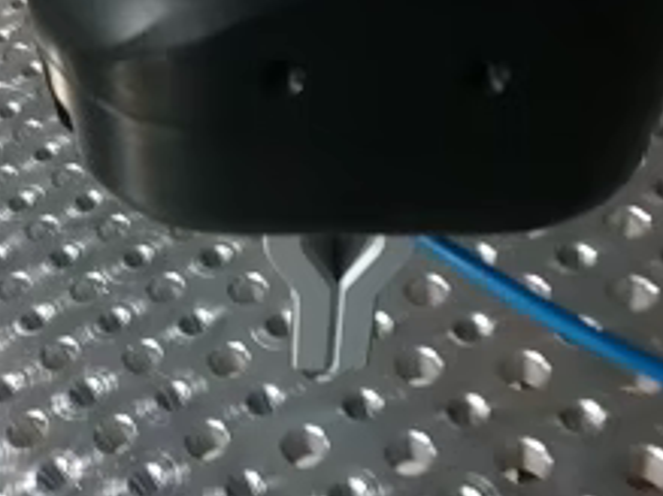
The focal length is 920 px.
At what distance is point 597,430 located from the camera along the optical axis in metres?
0.17

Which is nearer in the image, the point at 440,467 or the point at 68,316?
the point at 440,467

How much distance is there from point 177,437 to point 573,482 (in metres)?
0.08

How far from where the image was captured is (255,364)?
19.2 centimetres

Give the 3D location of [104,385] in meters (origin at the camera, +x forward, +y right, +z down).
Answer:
(0.194, -0.049, 0.030)

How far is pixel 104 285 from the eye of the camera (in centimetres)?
21.6

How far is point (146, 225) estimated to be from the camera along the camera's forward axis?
22.9cm

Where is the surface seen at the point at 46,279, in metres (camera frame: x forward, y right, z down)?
(0.220, -0.069, 0.008)

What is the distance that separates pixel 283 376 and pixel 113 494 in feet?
0.14

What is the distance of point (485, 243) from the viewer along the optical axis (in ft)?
0.68

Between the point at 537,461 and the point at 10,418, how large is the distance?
0.357 feet

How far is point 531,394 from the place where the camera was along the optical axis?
177 mm

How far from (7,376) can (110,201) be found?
0.06m

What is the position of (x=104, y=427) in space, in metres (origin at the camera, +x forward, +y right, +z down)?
(0.186, -0.047, 0.037)

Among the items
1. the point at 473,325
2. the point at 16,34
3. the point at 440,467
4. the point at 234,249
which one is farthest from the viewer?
the point at 16,34

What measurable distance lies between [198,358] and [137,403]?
16 mm

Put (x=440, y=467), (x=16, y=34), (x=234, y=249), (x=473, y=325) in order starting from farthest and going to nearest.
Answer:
1. (x=16, y=34)
2. (x=234, y=249)
3. (x=473, y=325)
4. (x=440, y=467)

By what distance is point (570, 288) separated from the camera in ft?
0.64

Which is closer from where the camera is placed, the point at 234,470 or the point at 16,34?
the point at 234,470

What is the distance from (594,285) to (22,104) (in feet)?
0.58

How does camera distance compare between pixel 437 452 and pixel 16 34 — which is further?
pixel 16 34

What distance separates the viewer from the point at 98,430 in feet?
0.61

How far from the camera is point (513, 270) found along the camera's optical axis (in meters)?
0.20
